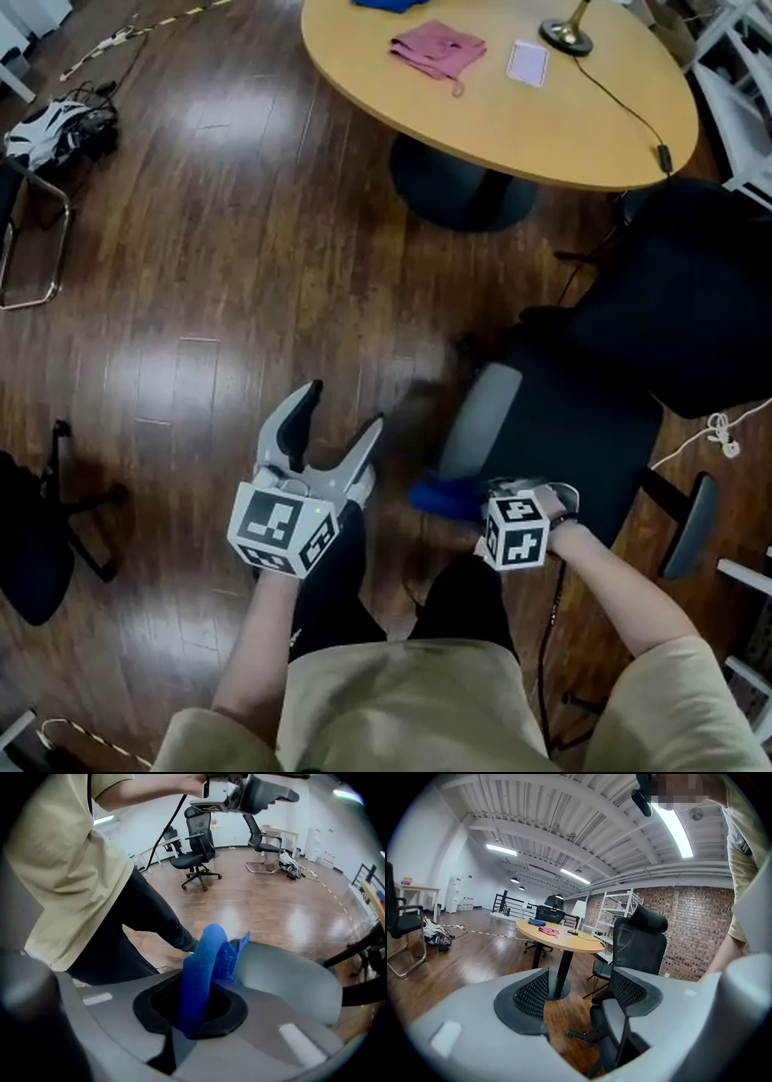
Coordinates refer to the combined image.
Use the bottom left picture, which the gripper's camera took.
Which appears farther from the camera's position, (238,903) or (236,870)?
(236,870)

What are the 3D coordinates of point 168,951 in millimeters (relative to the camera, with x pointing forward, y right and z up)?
(886, -251, -270)

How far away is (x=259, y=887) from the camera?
3.416 ft

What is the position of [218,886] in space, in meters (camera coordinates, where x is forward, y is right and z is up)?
(1.244, 0.370, 0.554)

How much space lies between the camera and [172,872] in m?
2.05

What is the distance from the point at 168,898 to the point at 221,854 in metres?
2.05

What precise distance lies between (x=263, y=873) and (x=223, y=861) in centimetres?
94.0

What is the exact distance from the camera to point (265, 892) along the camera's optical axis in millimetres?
968

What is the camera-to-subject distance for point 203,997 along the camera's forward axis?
0.07 metres

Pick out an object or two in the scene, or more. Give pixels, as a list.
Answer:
- grey armrest (283,975)
- blue cloth (204,966)

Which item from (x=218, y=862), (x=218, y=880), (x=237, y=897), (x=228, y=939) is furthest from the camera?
(x=218, y=862)

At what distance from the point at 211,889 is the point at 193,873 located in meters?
0.49

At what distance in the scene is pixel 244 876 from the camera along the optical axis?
4.146 ft

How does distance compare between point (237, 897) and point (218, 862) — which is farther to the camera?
point (218, 862)

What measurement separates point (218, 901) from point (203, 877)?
704mm

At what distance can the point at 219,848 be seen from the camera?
2.45 metres

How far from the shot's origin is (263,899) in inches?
36.11

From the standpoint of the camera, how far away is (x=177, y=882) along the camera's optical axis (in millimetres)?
1636
